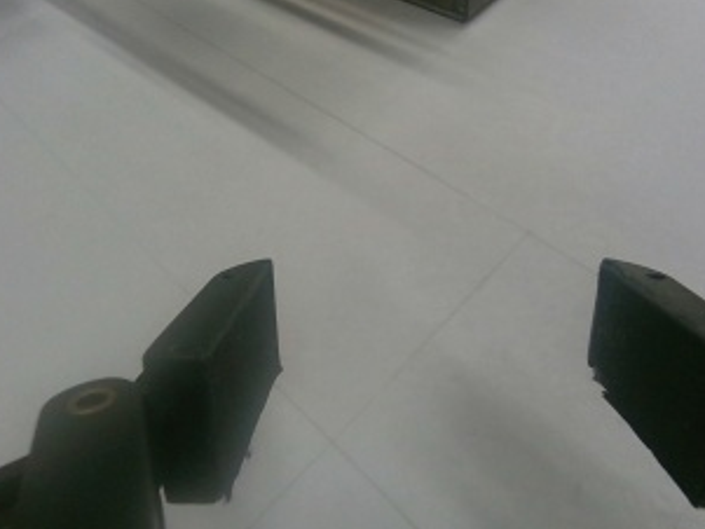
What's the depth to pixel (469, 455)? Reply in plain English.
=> Pixel (469, 455) is at a depth of 5.4 inches.
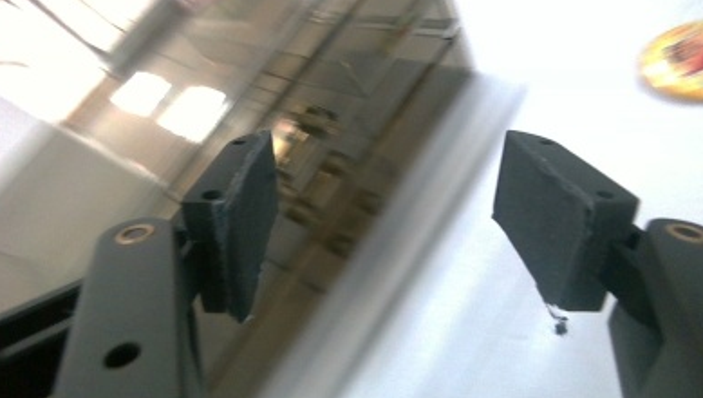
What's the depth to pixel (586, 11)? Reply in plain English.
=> Pixel (586, 11) is at a depth of 8.3 inches.
